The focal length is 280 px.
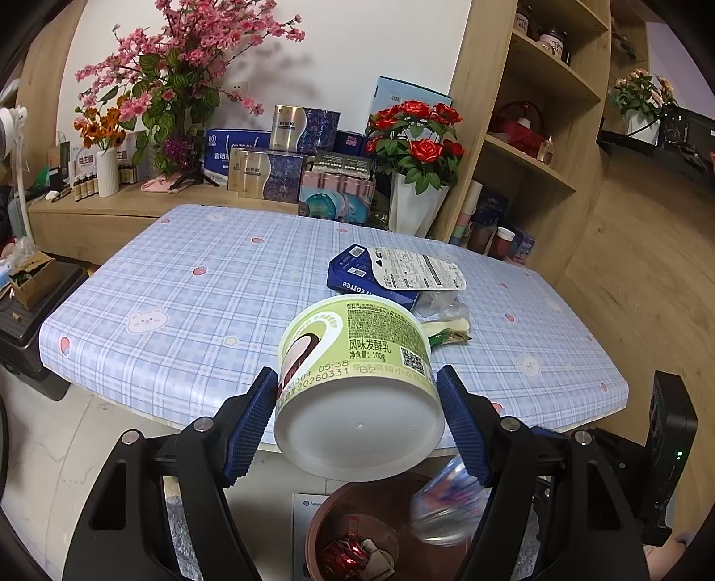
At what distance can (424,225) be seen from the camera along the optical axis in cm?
79.3

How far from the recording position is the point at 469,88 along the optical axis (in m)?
0.641

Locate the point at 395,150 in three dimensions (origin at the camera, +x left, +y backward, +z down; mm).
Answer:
(-105, -645, -385)

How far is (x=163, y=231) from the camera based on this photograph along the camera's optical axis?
0.505m

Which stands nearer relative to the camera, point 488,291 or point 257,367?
point 257,367

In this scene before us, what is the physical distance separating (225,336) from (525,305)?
65.3 centimetres

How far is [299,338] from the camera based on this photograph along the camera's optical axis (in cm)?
12.7

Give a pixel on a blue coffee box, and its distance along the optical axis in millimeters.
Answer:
(363,278), 437 millimeters

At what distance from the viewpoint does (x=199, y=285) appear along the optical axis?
39.3 centimetres

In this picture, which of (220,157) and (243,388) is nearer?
(243,388)

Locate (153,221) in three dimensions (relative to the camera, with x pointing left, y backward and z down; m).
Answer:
(0.637, -0.671, -0.239)

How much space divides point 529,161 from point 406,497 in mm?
898

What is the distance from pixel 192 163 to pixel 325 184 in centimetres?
60.3

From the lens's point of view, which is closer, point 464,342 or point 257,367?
point 257,367

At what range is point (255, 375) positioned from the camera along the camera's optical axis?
0.293m

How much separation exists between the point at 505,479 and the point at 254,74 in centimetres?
121.6

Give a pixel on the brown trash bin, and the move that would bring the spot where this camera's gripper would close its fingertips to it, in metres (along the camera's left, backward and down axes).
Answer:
(354, 506), offset (0.003, -0.320, 0.399)

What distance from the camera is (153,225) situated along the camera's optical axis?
1.716 ft

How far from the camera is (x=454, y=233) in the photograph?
0.813m

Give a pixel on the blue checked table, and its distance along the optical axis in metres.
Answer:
(202, 291), 0.383 metres
